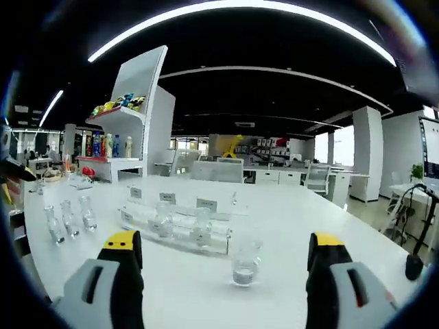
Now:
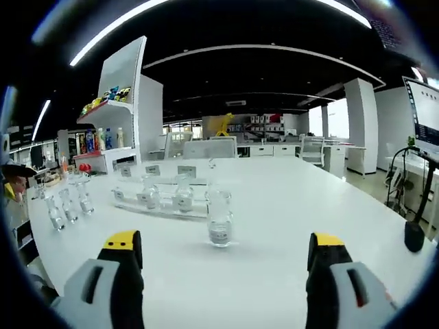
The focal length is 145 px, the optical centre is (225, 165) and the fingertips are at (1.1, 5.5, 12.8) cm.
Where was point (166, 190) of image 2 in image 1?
[182, 221]
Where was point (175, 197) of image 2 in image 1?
[194, 232]
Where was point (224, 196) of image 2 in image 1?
[256, 245]
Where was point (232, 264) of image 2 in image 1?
[255, 304]
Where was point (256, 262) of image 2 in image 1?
[278, 301]
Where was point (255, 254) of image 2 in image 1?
[276, 293]
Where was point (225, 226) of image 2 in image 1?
[250, 268]
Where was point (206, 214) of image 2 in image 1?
[225, 249]
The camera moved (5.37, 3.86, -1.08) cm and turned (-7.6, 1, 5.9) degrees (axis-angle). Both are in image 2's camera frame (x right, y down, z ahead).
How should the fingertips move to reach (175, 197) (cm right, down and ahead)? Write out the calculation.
Same point in image 1: (194, 232)
Lens distortion: small
With the camera's turn undone = (194, 232) rotated by (7.6, -1, -5.9) degrees = (199, 213)
Parallax in x = 199 - 175 = 24 px
Pixels from centre = 199 - 225 = -26 px
Depth = (focal length × move right - pixels from centre × move ahead) / parallax = (145 × 5.37 - (-26) × (-1.08)) / 24 = (778.65 - 28.08) / 24 = 750.57 / 24 = 31.3 cm
Right of the camera ≈ -11.3 cm
Down from the camera ≈ 7.5 cm
From the fingertips = (right, down, depth) - fingertips = (-11.3, 7.5, 31.3) - (1.1, 5.5, 12.8) = (-12.4, 2.0, 18.5) cm
Is that point where the fingertips would close? no
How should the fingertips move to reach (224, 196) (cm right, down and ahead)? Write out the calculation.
Same point in image 1: (256, 245)
Lens distortion: too large to triangulate
Depth ≈ 21.3 cm
Right of the camera ≈ -0.2 cm
Down from the camera ≈ 4.7 cm
From the fingertips = (right, down, depth) - fingertips = (-0.2, 4.7, 21.3) - (1.1, 5.5, 12.8) = (-1.3, -0.8, 8.5) cm
Is that point where the fingertips would close? no
